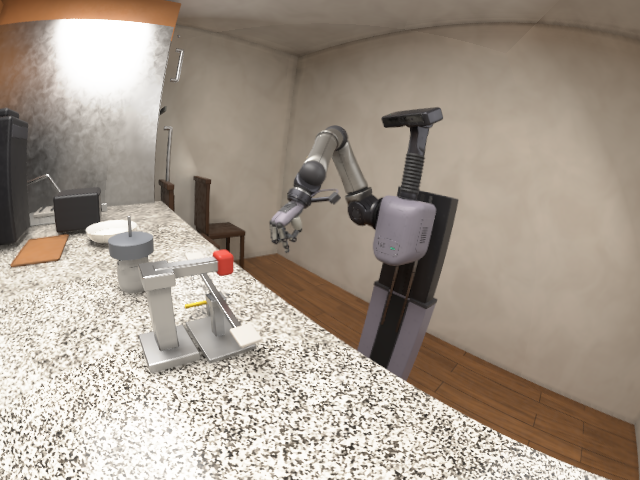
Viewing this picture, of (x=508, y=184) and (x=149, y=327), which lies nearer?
(x=149, y=327)

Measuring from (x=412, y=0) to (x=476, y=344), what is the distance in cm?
275.9

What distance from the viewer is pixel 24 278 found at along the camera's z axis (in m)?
0.541

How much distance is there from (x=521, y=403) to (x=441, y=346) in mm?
849

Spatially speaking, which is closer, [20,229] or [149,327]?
[149,327]

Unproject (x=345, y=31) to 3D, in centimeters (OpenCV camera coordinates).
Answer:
(25.5, -208.3, 220.0)

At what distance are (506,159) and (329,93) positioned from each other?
6.506 ft

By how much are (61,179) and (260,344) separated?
6.454 ft

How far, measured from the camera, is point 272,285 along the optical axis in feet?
9.273

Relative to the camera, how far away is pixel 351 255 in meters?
2.803

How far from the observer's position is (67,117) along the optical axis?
3.956 ft

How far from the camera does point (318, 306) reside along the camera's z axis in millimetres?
2523

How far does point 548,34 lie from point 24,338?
9.851 ft

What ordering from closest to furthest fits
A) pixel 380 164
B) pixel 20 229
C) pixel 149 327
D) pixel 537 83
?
1. pixel 149 327
2. pixel 20 229
3. pixel 537 83
4. pixel 380 164

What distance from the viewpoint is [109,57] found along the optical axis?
1.258 metres

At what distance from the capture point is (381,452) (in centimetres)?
32.6

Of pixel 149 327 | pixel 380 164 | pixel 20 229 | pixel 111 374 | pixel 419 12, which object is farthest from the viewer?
pixel 380 164

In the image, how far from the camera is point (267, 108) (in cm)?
303.6

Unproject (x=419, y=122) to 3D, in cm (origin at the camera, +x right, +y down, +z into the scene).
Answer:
(29.6, -35.0, 73.3)

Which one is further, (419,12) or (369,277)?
(369,277)

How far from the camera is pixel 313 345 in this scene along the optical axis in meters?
0.587

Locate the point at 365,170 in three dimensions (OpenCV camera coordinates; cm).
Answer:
(43.4, -66.3, 255.1)

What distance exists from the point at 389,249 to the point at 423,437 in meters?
0.597
